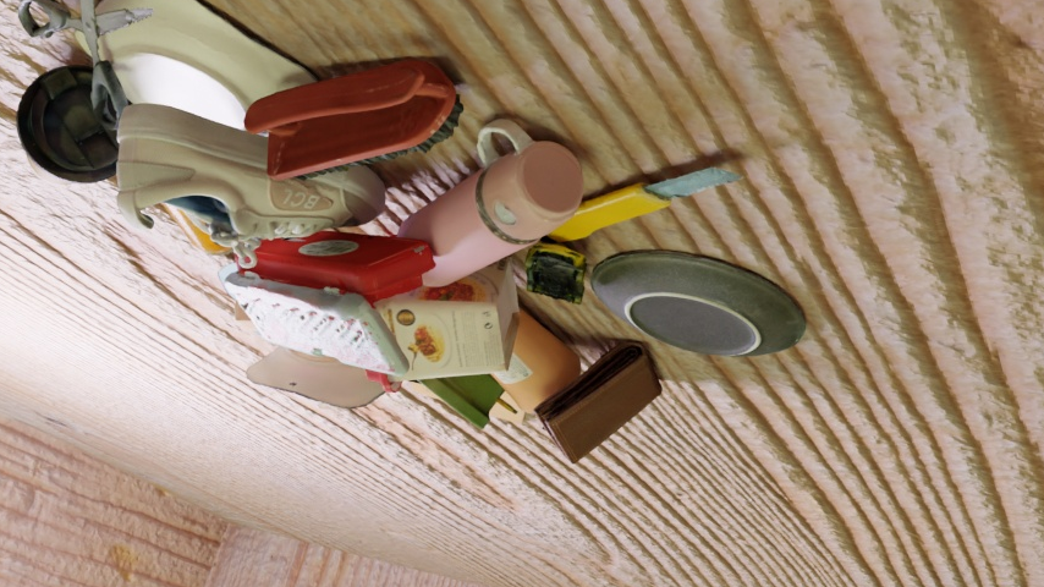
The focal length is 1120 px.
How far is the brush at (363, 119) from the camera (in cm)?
73.6
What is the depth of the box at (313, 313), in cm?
90.2
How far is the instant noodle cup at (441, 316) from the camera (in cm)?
97.2
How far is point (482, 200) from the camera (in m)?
0.79
